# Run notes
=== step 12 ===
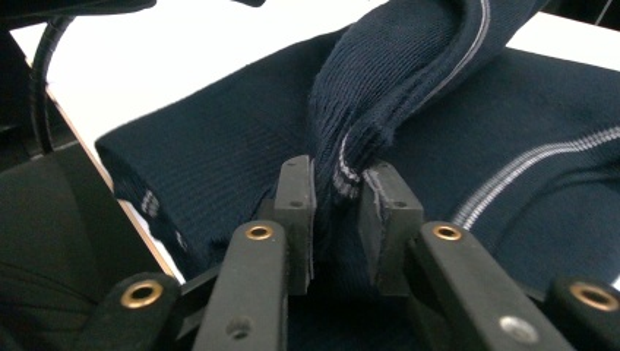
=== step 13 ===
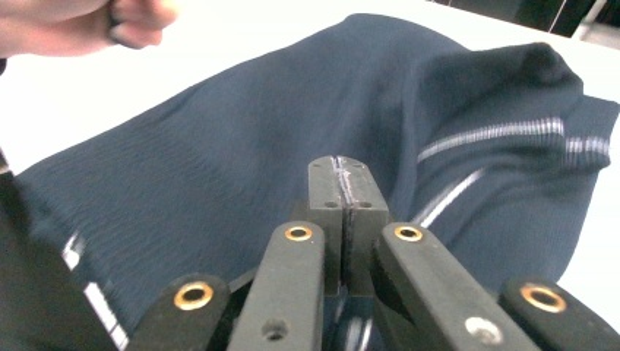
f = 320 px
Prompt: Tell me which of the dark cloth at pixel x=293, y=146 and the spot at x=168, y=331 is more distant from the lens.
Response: the dark cloth at pixel x=293, y=146

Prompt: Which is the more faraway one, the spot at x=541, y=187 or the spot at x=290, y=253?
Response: the spot at x=541, y=187

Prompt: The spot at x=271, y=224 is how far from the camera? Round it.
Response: 17 cm

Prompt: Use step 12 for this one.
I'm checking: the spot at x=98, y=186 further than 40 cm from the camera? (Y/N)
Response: N

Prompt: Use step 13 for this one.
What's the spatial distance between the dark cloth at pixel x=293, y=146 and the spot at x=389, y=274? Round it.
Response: 15 cm

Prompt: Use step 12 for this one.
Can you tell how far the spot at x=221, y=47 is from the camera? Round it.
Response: 33 cm

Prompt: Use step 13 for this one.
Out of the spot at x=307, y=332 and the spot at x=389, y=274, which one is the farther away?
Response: the spot at x=389, y=274

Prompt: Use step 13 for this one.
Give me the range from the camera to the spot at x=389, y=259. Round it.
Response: 7 cm

